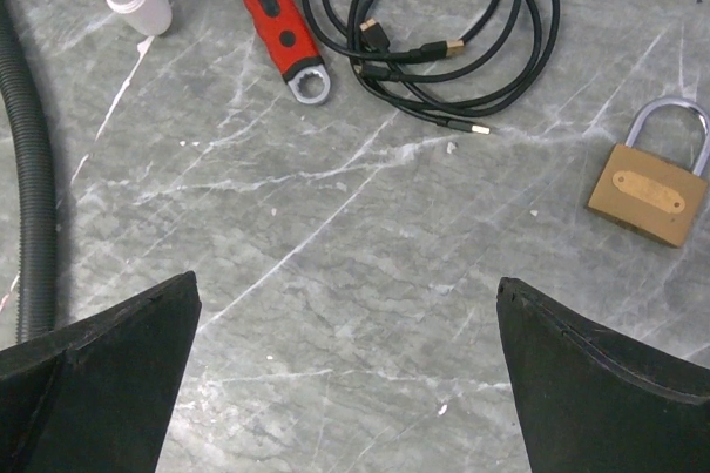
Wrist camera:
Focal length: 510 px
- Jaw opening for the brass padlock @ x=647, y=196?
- Approximately 6.5 cm
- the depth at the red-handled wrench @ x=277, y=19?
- Approximately 39.0 cm
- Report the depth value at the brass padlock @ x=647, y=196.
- Approximately 34.4 cm
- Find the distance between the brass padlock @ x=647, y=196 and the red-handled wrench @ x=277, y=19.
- Approximately 29.7 cm
